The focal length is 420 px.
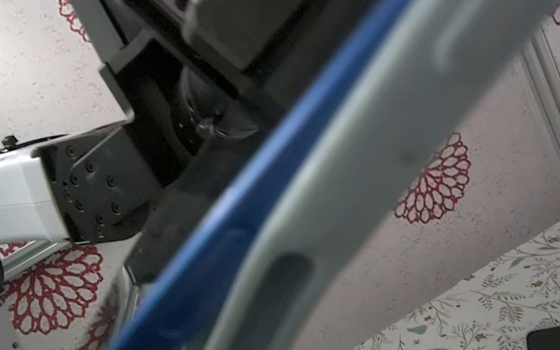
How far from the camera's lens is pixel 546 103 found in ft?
2.397

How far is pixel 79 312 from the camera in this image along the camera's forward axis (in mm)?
683

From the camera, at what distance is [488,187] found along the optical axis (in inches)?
29.40

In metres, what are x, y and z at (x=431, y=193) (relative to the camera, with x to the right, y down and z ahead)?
(0.264, 0.031, 0.737)

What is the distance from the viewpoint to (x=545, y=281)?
575mm

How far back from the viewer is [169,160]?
0.671 feet

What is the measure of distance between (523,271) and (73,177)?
24.63 inches

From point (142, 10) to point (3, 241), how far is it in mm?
214

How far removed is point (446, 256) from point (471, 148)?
18.2 centimetres

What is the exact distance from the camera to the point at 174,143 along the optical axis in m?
0.203

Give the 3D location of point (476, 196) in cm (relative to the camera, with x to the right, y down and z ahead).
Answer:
(34.6, 3.7, 74.5)

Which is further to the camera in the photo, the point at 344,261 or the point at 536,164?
the point at 536,164

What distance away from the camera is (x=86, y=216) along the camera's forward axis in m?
0.231

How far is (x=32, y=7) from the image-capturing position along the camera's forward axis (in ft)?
2.094

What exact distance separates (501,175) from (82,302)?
745 millimetres

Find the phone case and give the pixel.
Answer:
(330,216)

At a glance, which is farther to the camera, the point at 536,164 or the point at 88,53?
the point at 536,164
